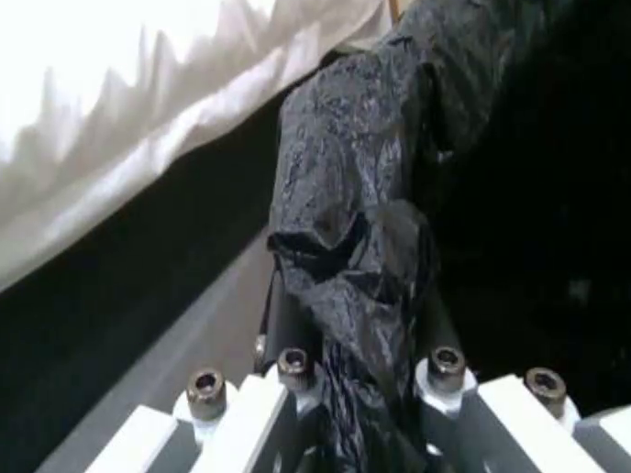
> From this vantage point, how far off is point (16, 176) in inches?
10.3 inches.
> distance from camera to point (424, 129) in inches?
5.0 inches.
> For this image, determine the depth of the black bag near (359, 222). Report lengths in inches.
4.2 inches.
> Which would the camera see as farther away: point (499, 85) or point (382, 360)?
Point (499, 85).
